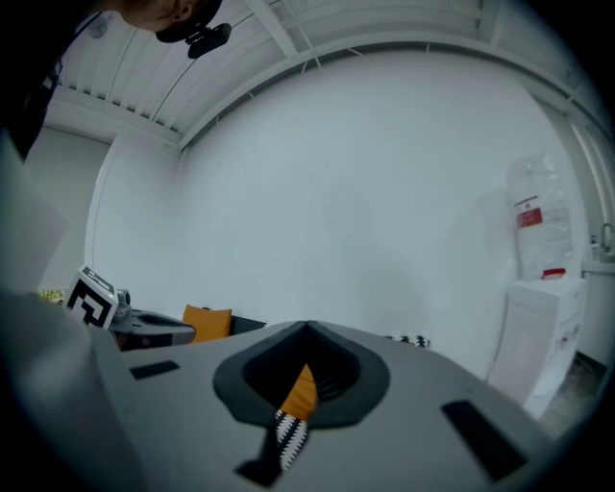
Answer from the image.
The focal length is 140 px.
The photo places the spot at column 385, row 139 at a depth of 58 cm.
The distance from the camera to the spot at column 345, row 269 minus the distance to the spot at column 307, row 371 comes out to 18 cm.
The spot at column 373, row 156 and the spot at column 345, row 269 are 56 cm apart.
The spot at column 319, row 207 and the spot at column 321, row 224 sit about 9 cm from each other.
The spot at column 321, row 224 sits 69 cm from the camera.
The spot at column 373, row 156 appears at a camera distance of 60 cm.
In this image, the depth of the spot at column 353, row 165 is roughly 64 cm.
